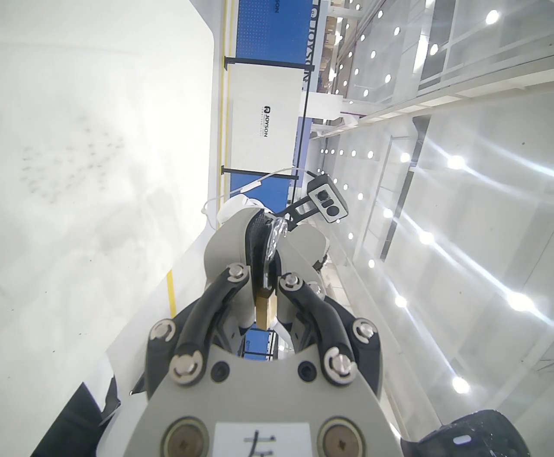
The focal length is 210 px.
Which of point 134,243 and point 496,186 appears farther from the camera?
point 496,186

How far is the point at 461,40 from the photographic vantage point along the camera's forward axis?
4799 millimetres

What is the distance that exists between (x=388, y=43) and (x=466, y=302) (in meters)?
9.35

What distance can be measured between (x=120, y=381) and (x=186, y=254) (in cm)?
129.3

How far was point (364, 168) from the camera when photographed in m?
9.10

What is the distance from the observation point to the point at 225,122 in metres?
3.01

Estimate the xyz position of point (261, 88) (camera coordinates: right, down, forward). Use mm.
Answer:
(-115, -1916, 2767)

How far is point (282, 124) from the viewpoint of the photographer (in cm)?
293.9

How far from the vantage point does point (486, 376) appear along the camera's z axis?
4724mm

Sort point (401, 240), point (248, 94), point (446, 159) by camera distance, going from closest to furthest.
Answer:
point (248, 94) → point (446, 159) → point (401, 240)

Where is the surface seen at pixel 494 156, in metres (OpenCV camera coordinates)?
(6.472, -2.089, 5.437)

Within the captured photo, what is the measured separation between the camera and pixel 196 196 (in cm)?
64.4

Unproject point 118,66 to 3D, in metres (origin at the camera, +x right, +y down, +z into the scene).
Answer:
(-0.200, -0.216, 0.255)

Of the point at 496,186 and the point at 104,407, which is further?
the point at 496,186

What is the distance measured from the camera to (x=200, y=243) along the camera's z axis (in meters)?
2.83

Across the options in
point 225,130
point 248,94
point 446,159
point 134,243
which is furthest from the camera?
point 446,159

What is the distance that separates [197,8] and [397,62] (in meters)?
8.29

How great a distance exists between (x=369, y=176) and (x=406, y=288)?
15.627 ft

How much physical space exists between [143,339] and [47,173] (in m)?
1.99

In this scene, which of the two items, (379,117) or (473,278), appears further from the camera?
(379,117)

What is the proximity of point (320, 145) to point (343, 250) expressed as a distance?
535.2cm

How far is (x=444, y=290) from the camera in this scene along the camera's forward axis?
6510mm

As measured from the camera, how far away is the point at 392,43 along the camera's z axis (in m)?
7.00
